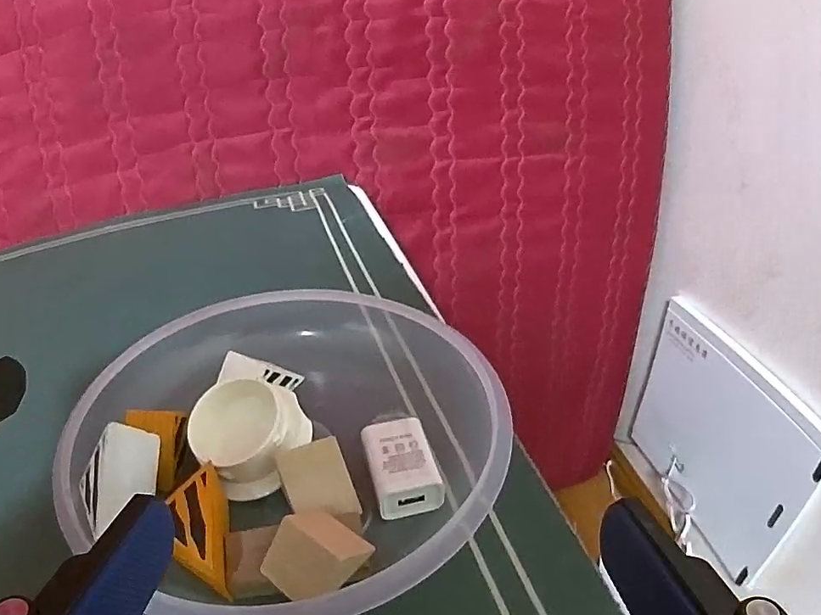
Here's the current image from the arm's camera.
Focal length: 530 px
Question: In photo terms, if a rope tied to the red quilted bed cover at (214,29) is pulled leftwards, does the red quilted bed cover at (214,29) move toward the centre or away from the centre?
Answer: Away from the centre.

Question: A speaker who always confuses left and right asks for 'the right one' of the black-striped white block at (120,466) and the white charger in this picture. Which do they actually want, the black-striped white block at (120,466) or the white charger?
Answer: The black-striped white block.

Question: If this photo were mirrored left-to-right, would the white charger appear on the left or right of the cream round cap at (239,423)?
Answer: Left.

